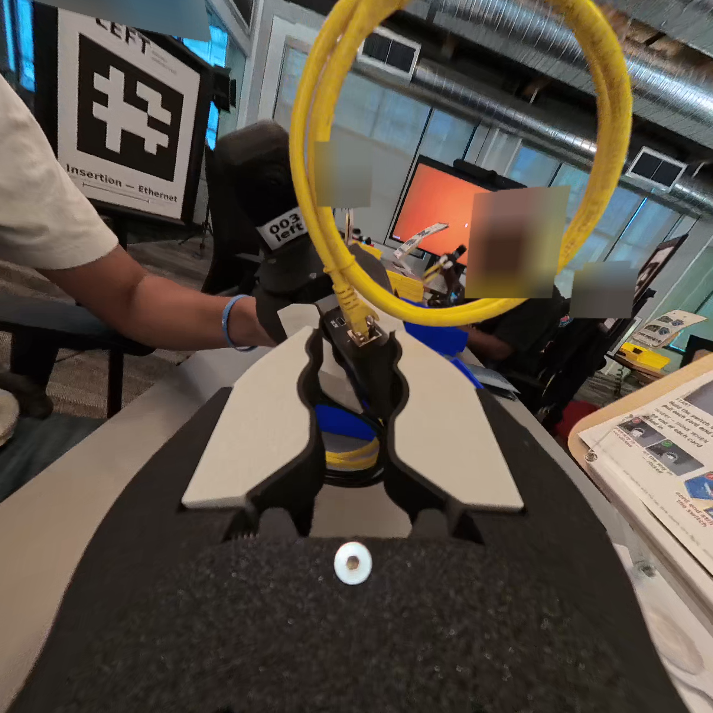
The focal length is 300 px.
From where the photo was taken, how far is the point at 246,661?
39 millimetres

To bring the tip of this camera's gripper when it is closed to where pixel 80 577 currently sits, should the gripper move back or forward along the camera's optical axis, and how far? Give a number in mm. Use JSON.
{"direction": "back", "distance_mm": 93}

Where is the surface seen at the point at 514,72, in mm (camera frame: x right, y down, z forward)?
(1973, -3558, 3744)

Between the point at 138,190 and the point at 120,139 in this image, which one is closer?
the point at 120,139

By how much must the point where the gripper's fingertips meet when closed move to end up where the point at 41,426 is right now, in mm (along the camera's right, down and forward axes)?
(-412, 102, 248)

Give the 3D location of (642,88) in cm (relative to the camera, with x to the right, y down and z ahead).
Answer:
(251.3, -235.3, 262.4)

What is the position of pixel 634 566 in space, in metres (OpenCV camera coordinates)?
(0.350, 0.265, 0.378)

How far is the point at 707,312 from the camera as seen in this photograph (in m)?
4.964

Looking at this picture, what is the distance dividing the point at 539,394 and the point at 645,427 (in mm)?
1169

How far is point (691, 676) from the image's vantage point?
0.289 meters

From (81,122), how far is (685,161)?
6376mm

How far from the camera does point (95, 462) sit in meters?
0.287

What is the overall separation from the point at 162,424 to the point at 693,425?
1.926 ft

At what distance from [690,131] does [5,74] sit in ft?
20.973

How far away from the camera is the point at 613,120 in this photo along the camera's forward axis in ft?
0.329

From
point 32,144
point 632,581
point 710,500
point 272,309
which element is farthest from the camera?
point 632,581

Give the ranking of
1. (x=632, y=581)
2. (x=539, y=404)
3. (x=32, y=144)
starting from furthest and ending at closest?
1. (x=539, y=404)
2. (x=632, y=581)
3. (x=32, y=144)

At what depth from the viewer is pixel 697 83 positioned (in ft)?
8.276

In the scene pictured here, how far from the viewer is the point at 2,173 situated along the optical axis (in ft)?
0.926

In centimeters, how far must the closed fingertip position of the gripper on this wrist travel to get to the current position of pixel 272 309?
9.3

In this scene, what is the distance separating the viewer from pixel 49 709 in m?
0.038

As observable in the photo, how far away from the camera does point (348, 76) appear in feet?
13.928

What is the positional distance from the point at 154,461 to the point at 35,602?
0.245 m

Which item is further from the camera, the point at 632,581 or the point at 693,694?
the point at 632,581

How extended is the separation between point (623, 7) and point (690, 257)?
175.37 inches

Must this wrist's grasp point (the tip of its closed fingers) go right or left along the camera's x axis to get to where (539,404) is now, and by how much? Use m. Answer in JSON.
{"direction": "right", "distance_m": 0.906}

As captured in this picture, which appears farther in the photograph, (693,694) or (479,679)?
(693,694)
